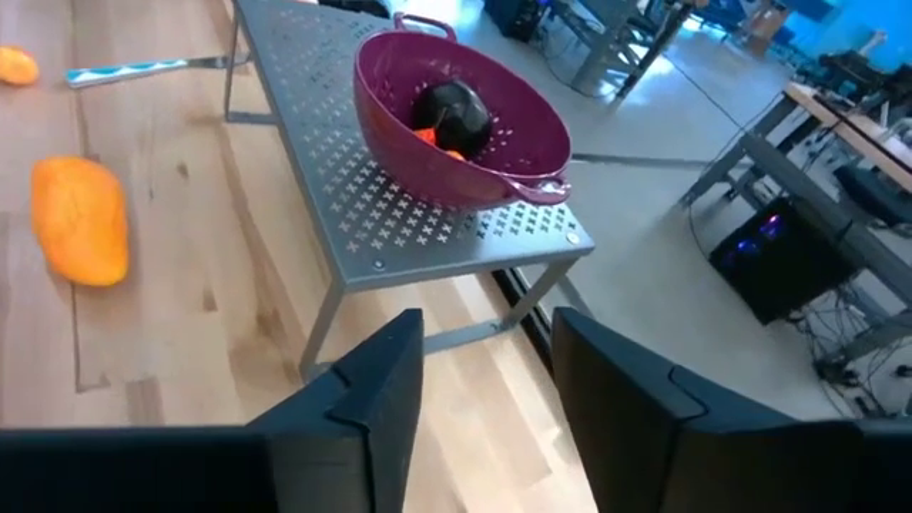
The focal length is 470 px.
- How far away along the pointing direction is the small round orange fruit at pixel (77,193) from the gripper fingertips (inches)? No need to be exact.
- 8 in
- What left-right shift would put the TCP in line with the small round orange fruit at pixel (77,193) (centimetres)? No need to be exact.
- left 27 cm
